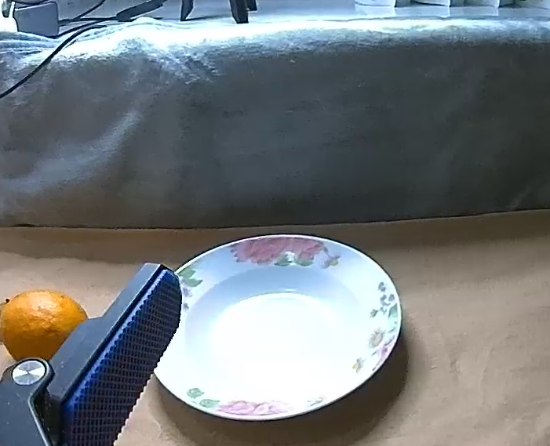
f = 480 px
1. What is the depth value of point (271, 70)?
364 millimetres.
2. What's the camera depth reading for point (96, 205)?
436 millimetres.
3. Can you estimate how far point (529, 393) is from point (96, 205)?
386 millimetres.
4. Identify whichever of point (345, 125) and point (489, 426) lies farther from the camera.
Point (345, 125).
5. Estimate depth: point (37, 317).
308 millimetres.
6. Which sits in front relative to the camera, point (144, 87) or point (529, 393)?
Point (529, 393).
